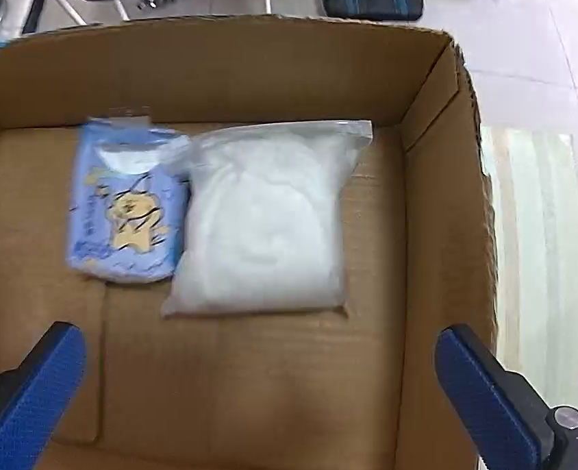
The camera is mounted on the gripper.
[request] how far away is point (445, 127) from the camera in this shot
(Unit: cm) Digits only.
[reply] 20
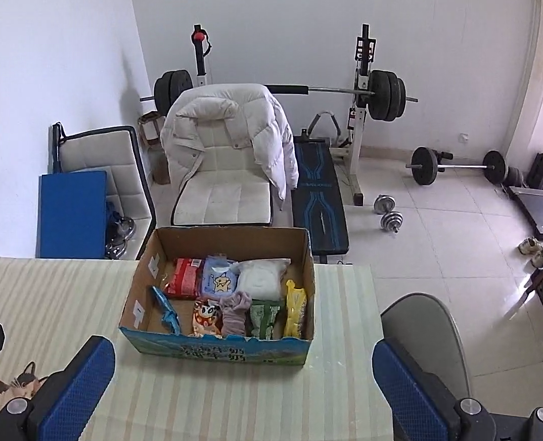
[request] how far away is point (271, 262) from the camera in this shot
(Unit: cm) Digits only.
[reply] 64
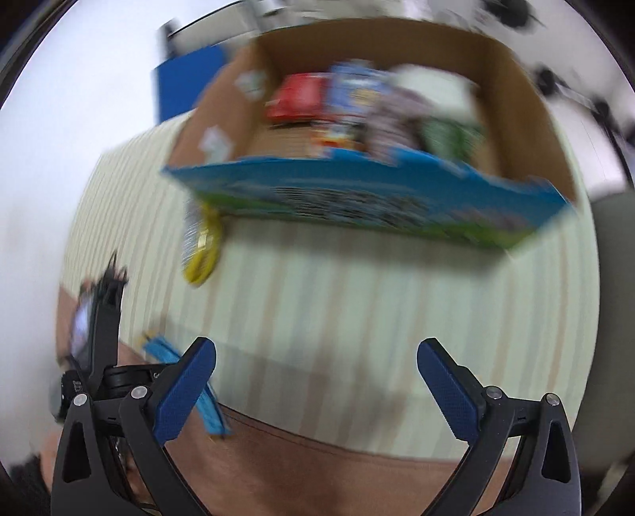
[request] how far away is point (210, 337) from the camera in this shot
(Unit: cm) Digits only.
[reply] 23
